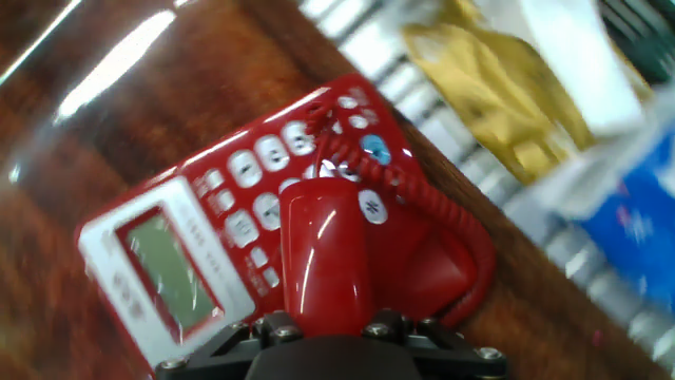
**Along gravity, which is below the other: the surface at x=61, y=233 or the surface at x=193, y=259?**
The surface at x=61, y=233

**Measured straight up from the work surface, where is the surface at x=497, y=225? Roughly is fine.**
0 cm

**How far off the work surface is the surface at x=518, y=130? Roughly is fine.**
3 cm

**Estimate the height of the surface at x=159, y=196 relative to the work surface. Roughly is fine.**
5 cm

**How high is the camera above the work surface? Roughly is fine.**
33 cm

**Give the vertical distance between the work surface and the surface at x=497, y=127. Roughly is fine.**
3 cm

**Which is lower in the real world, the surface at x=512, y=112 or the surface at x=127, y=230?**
The surface at x=512, y=112

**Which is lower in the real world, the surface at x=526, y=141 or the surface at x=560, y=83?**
The surface at x=526, y=141

